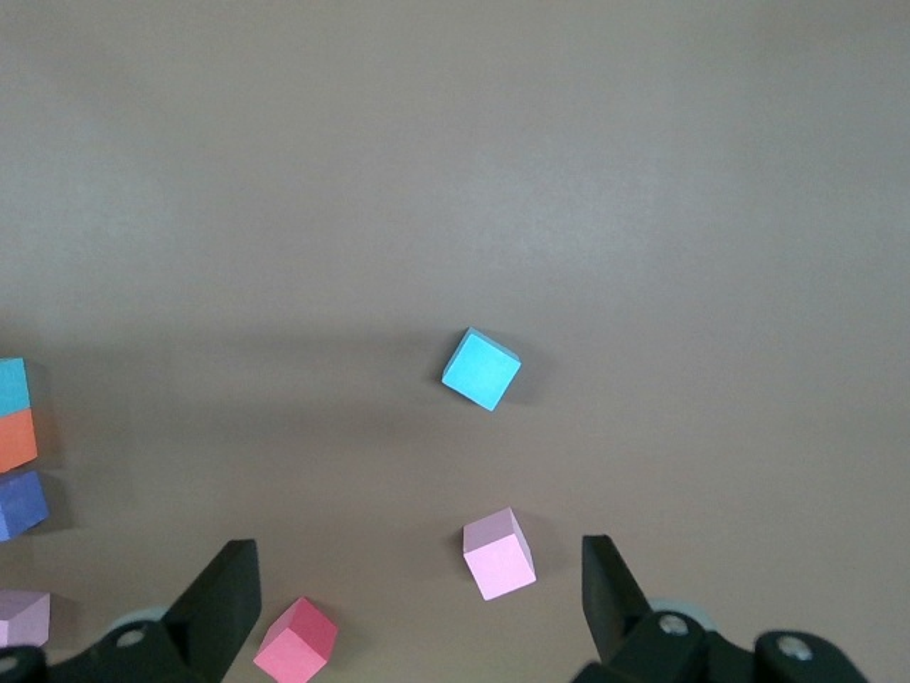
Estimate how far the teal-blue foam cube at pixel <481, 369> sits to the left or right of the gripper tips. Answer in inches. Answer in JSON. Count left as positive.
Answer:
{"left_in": -1.5}
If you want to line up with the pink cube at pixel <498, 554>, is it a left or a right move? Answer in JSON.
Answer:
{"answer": "right"}
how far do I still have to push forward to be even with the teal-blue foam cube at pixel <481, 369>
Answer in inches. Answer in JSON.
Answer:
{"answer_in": 15.5}
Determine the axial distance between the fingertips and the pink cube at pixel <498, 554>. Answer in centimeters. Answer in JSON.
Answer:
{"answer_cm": 39.3}
